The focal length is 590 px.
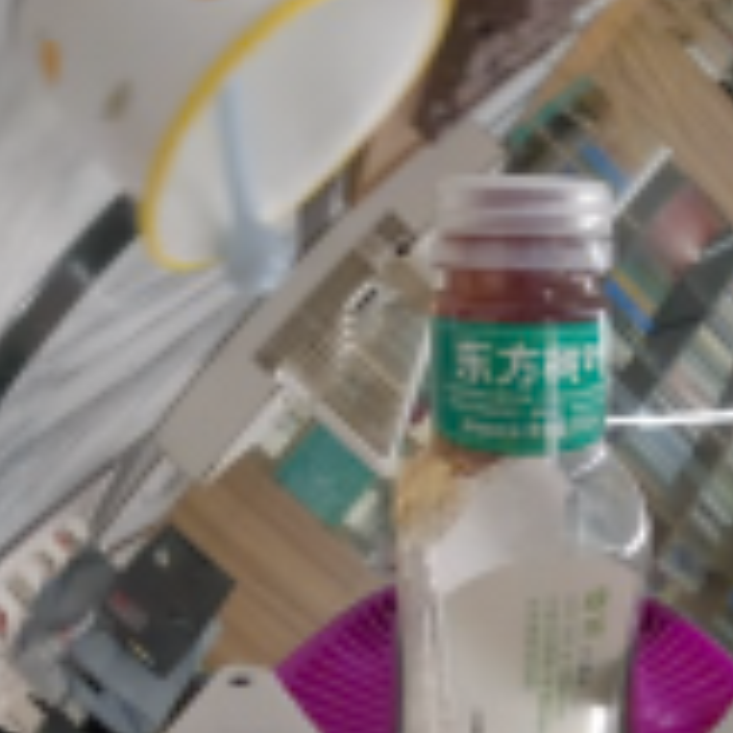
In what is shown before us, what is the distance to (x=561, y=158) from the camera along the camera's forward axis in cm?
236.4

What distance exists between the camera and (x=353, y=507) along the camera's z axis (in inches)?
83.65

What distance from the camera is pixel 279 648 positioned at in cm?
201.2

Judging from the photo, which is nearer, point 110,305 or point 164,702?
point 110,305

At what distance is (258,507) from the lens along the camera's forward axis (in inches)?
81.68

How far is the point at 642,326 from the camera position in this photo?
2.322m

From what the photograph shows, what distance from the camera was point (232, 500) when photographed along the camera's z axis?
206.4 cm

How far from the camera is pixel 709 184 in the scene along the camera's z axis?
244.0 centimetres

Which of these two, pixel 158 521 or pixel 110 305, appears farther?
pixel 158 521

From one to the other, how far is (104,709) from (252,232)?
57.8 centimetres

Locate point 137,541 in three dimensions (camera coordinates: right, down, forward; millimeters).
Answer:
(-545, 388, 1236)

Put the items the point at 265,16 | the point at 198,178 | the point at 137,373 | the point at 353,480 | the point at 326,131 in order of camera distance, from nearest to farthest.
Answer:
1. the point at 265,16
2. the point at 198,178
3. the point at 326,131
4. the point at 137,373
5. the point at 353,480

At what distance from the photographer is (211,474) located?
2.304 ft

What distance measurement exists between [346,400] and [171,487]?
0.689 m

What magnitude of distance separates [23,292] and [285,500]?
1.924m

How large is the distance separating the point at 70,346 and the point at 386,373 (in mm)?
470

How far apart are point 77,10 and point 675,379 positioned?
103.13 inches

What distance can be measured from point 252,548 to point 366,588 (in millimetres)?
444

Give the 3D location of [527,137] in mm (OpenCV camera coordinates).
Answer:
(704, -1063, 2501)

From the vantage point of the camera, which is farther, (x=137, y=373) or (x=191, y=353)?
(x=191, y=353)

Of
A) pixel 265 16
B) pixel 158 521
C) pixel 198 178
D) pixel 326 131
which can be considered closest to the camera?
pixel 265 16

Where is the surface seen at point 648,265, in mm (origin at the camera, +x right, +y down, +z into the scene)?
(1232, -456, 2364)

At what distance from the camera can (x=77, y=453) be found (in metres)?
0.465
